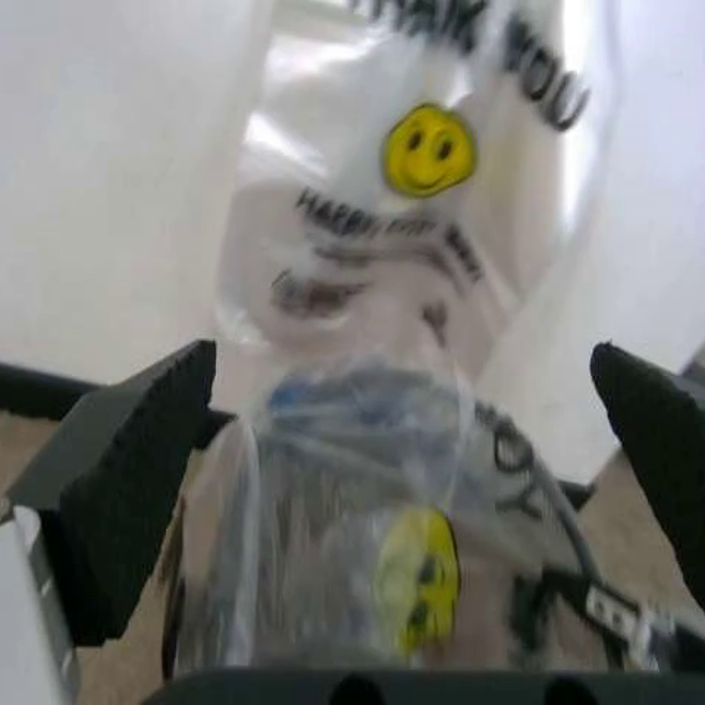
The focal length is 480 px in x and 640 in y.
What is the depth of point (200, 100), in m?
0.382
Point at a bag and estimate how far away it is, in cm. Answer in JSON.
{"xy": [422, 147], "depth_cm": 40.7}
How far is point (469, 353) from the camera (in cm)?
47.2
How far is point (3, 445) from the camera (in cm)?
48.3
